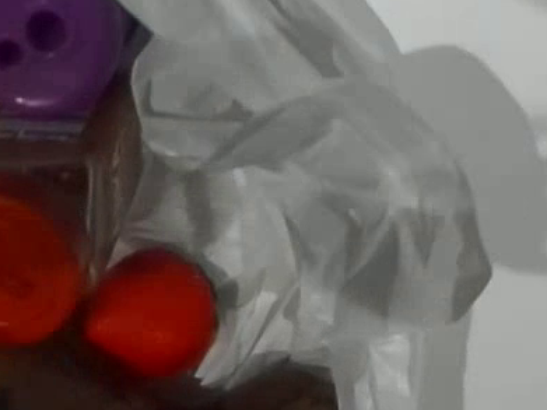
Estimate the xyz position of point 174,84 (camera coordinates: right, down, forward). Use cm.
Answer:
(-2.6, -3.1, 26.7)

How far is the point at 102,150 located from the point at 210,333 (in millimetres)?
93

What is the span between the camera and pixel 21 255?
24.5 cm

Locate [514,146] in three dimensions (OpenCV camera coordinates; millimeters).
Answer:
(74, -18, 344)

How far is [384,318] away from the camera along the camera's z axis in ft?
0.952

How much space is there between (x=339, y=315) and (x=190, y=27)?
0.102 meters

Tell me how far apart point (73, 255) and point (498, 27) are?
0.505ft

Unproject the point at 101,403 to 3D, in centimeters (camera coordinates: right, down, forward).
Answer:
(-5.4, 6.3, 31.6)

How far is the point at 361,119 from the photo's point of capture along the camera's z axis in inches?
10.30

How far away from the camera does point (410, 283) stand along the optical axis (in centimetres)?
28.5

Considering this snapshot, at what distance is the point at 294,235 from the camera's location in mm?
342

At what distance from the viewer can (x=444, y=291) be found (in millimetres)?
282

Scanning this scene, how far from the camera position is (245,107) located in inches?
10.55

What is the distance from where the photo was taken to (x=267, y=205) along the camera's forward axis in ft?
1.142

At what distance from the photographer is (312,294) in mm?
338
